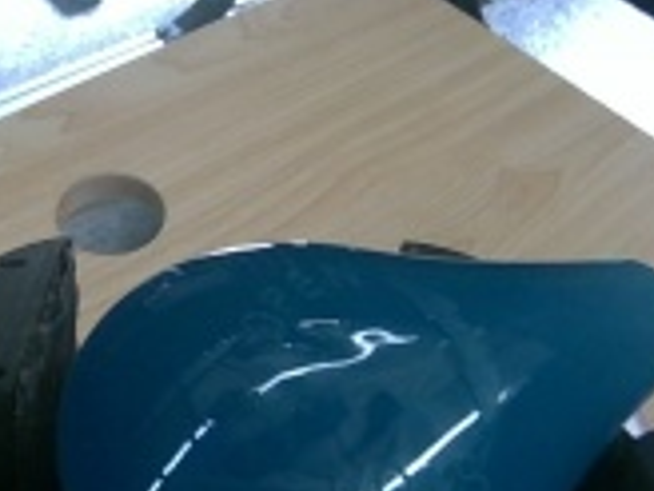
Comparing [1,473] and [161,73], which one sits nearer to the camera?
[1,473]

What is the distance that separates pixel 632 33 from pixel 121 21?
2.844 ft

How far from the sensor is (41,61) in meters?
1.36

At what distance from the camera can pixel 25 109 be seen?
419 millimetres

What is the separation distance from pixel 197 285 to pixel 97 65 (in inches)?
54.16

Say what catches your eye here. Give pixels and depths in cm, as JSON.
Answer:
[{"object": "glossy blue teardrop-capped bottle", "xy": [348, 445], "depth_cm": 7.3}]

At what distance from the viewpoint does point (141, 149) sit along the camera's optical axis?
1.356 feet

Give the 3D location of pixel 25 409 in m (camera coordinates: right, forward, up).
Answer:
(-0.028, 0.076, -0.015)

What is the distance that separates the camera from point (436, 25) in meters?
0.51

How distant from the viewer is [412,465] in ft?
0.24

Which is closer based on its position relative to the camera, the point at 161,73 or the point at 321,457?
the point at 321,457

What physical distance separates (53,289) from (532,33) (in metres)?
1.56

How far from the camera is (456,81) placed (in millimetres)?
479

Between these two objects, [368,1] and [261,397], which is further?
[368,1]

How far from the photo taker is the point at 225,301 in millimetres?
82

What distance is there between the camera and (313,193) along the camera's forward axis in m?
0.41

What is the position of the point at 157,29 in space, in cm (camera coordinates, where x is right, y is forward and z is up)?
(-28.9, 145.3, 36.4)

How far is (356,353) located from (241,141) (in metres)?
0.36
